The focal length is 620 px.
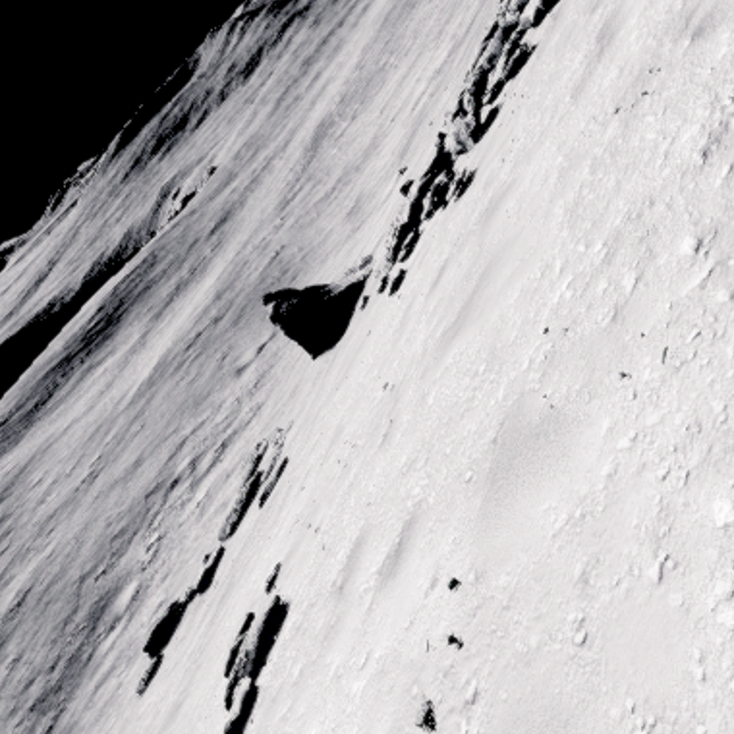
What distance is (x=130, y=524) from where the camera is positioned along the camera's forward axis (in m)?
23.8

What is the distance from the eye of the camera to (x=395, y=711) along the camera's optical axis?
3.18 m

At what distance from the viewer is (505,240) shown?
564 cm

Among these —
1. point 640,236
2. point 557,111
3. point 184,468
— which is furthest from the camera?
point 184,468

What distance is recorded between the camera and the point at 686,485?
1993 mm

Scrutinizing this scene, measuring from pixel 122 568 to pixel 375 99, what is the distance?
95.5 ft

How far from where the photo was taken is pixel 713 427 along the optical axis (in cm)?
199

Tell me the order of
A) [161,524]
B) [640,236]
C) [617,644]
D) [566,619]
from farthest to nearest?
[161,524] → [640,236] → [566,619] → [617,644]

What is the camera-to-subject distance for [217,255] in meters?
51.1

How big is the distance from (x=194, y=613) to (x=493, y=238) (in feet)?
37.3

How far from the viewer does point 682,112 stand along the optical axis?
331 cm

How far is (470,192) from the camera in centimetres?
861

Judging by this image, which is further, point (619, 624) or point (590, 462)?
point (590, 462)

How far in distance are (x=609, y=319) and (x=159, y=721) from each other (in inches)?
461

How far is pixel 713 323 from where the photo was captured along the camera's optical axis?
2.22m

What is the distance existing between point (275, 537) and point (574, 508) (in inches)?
331

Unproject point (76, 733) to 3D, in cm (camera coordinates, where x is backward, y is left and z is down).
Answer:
(-1747, 709, 885)

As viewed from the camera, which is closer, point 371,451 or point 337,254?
point 371,451

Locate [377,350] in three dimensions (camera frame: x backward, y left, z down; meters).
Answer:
(-9.57, -0.20, -0.32)

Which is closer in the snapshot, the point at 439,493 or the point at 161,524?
the point at 439,493

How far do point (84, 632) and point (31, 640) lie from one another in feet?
15.0

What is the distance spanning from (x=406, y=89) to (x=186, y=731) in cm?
3040

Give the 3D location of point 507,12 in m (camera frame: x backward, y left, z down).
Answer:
(-14.83, -3.68, -9.32)
